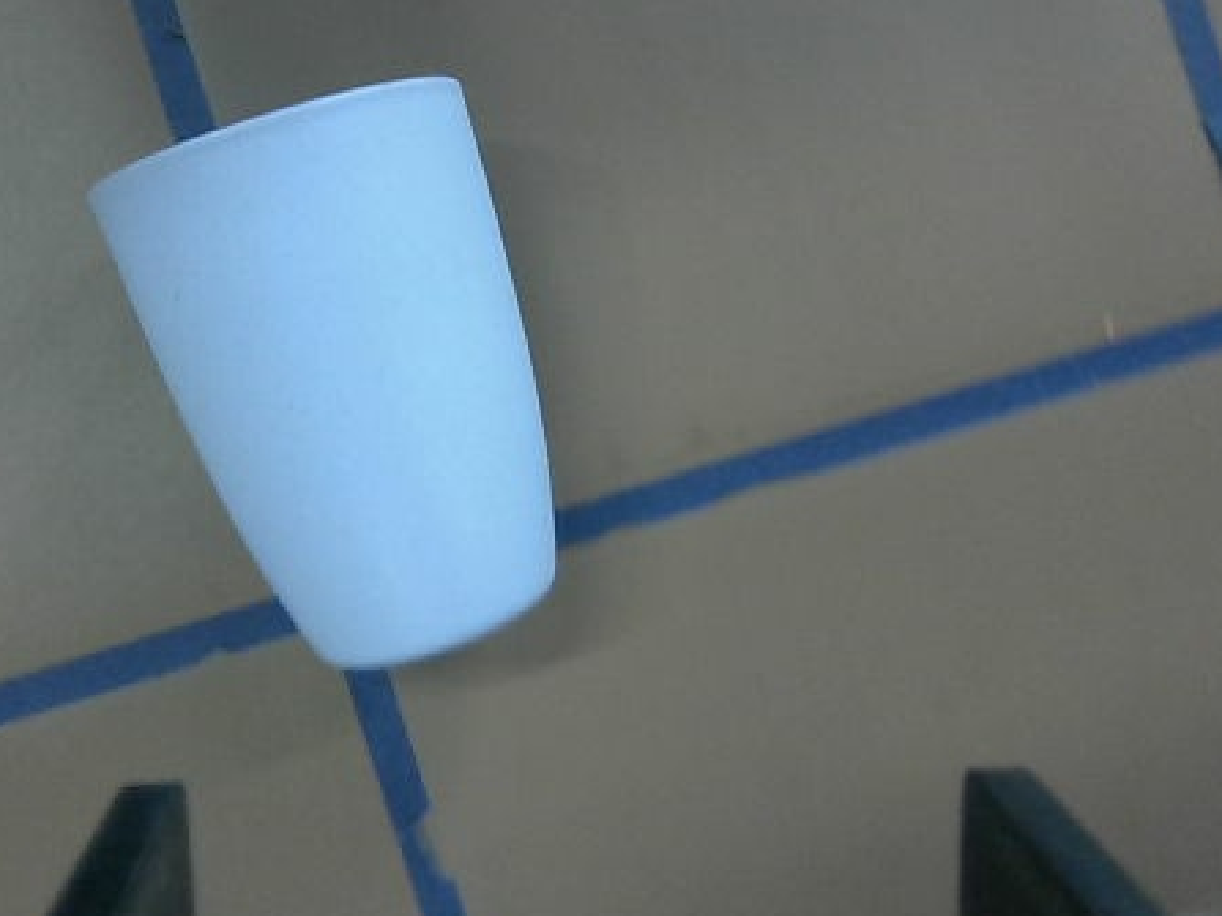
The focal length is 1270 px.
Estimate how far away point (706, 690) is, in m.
0.301
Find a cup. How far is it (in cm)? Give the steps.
Pixel: (307, 250)
Endpoints: (266, 117), (443, 649)
Apparent span = sqrt((443 - 266)^2 + (649 - 117)^2) = 561 px
Physical span ≈ 10.5 cm
Distance = focal length * physical span / apparent span = 1270 * 10.5 / 561 = 23.8 cm
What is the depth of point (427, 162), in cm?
23.1
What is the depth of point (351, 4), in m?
0.303
